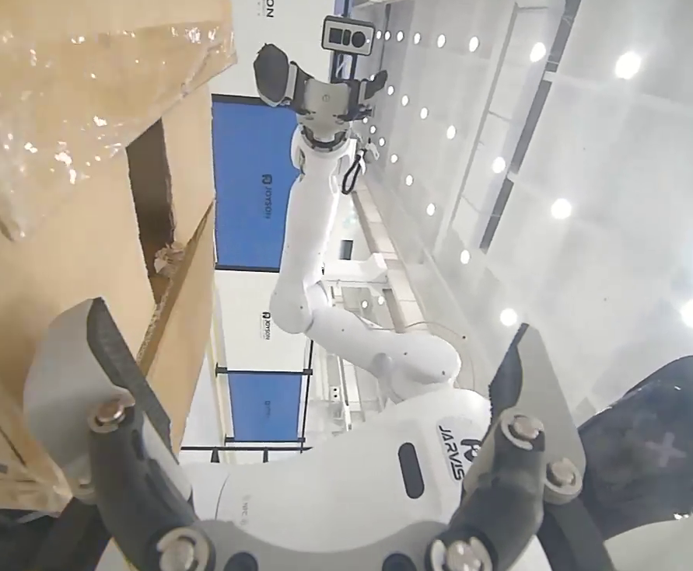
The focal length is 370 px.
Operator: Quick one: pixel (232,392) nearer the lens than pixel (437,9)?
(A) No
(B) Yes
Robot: B
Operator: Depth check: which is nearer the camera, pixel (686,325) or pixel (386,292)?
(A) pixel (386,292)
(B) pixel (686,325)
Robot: B
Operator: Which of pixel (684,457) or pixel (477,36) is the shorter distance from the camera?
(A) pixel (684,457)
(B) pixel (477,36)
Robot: A
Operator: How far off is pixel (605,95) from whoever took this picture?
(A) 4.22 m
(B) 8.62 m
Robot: A
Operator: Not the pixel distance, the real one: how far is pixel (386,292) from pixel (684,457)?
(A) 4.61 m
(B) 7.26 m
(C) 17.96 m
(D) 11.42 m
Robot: B
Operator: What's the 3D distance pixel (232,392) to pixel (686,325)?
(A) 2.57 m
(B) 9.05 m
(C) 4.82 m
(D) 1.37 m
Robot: C
